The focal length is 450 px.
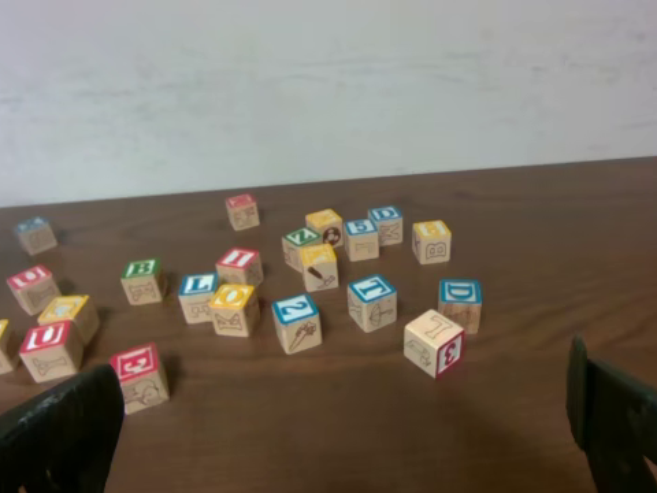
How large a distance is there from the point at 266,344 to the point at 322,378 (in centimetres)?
5.9

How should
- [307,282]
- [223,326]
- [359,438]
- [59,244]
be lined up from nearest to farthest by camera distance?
[359,438] → [223,326] → [307,282] → [59,244]

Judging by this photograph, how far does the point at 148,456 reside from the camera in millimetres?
275

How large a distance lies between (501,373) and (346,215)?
10.77 inches

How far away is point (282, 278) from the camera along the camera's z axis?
427 millimetres

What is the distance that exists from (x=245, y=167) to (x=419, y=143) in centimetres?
23.9

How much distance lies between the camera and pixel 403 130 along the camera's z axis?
23.22 inches

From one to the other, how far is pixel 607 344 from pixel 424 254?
16.7 cm

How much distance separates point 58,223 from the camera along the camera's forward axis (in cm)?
57.2

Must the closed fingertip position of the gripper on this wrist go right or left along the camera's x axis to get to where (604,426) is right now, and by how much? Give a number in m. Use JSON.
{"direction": "right", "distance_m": 0.050}

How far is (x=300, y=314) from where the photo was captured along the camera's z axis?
0.332 meters

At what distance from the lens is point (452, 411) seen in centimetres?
28.3

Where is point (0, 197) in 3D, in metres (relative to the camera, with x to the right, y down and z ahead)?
(-0.452, -0.067, 0.621)

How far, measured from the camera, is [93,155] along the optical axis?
1.951 feet

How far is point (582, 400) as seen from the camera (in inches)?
3.56

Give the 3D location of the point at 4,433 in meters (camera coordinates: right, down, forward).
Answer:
(-0.048, 0.028, 0.066)

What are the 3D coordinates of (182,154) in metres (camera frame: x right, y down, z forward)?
(-0.194, -0.123, 0.597)

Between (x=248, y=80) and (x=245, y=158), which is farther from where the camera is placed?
(x=245, y=158)

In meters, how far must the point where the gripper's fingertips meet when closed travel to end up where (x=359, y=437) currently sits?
0.198

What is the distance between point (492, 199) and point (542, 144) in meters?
0.147

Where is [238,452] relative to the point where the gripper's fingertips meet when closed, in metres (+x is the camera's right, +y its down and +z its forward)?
(-0.057, 0.091, 0.177)

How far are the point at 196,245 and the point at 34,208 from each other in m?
0.288

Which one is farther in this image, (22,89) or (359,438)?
(22,89)

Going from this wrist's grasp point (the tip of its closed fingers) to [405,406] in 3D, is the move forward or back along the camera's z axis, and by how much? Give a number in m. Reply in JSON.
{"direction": "forward", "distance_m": 0.196}

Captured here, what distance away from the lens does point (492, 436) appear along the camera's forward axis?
0.265 m

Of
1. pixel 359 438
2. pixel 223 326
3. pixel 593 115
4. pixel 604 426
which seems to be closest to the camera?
pixel 604 426
